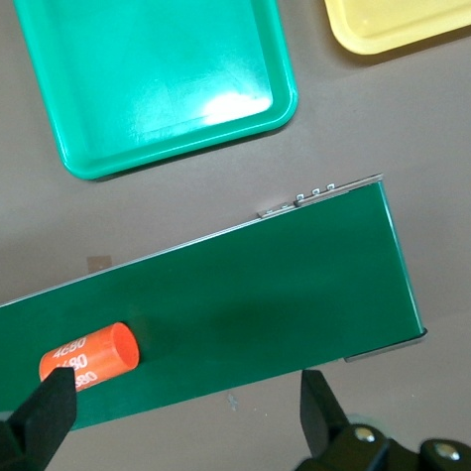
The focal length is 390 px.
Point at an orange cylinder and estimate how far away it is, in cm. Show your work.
Position in the image: (91, 358)
Opposite edges: (79, 338), (98, 382)
Size in pixels = sqrt((98 - 79)^2 + (382 - 338)^2) = 48 px
Real size: about 4.6 cm
Depth = focal length * real size / size in pixels = 390 * 4.6 / 48 = 37.4 cm
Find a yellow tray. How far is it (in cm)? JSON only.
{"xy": [413, 25], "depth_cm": 36.4}
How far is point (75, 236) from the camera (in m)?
0.442
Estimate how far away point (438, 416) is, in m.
0.435
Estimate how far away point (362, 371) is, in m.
0.435
